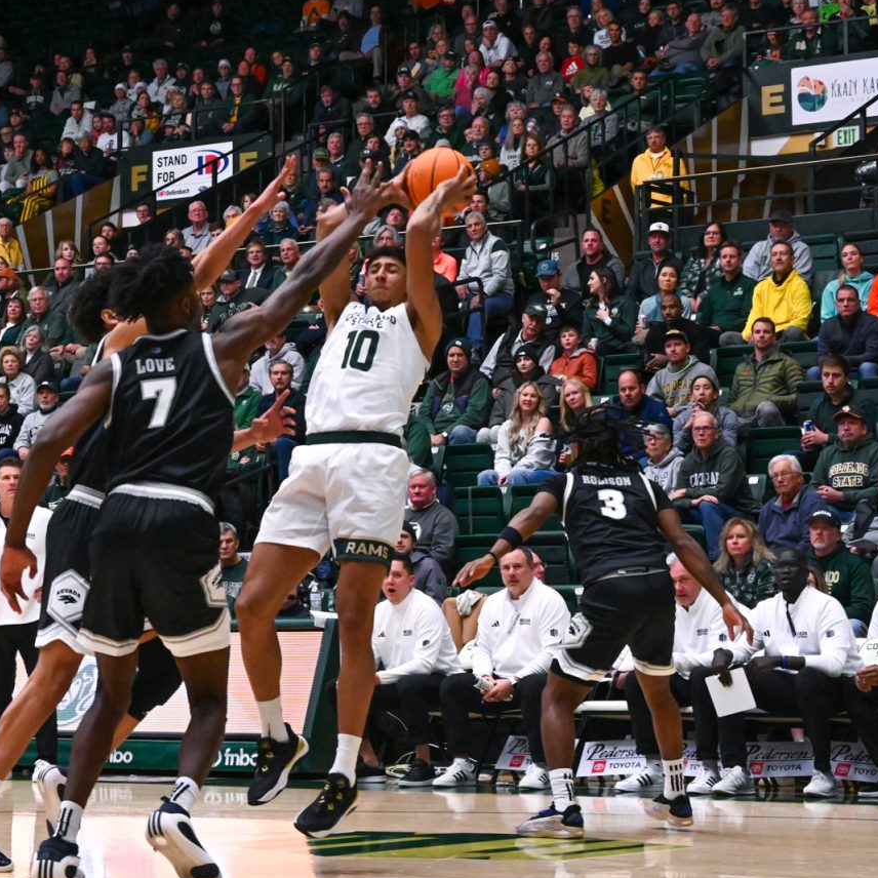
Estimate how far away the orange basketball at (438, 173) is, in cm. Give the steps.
Edge pixels: (409, 204), (468, 160)
Actual size ≈ 34.0 cm
Apparent size = √((468 − 409)² + (204 − 160)²) = 74 px
Focal length ≈ 1700 px
Depth = focal length × actual size ÷ apparent size = 1700 × 34.0 ÷ 74 = 781.1 cm
